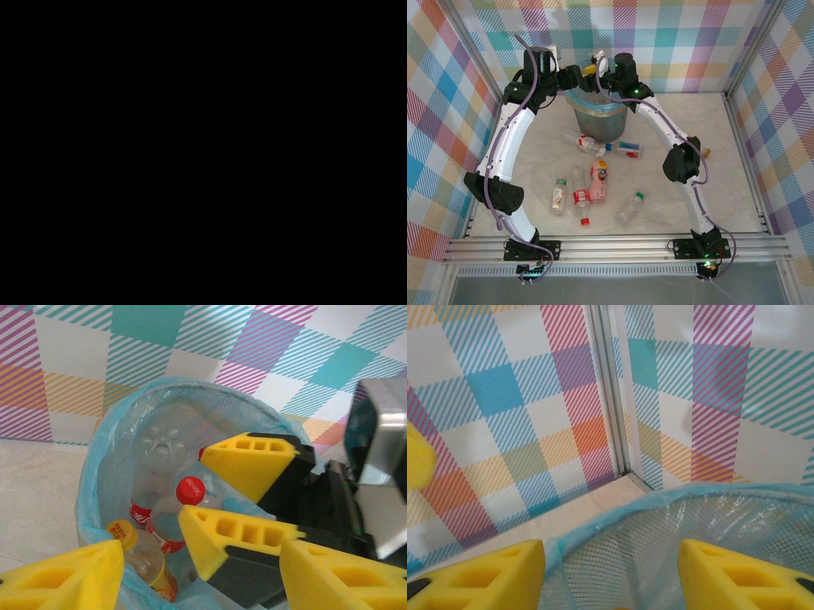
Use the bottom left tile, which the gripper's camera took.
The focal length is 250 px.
(1) Horizontal alignment with the bin at (101, 464) requires moving which way, left or right?
Solution: left
(2) With 0.3 m more along my pointing direction, would I still be short of the red cap at (190, 490)?
Solution: no
(3) How far must the end effector move forward until its tips are level with the yellow-capped bottle at (121, 531)? Use m. Number only.
Solution: 0.130
(4) Tell me the distance from the camera to the bin at (101, 464). Use m. Number only.
Solution: 0.199
(5) Which direction, left or right, aligns the end effector with the yellow-capped bottle at (121, 531)?
Solution: left
(6) To grab the red cap at (190, 490), do I steer left or right?
Solution: left
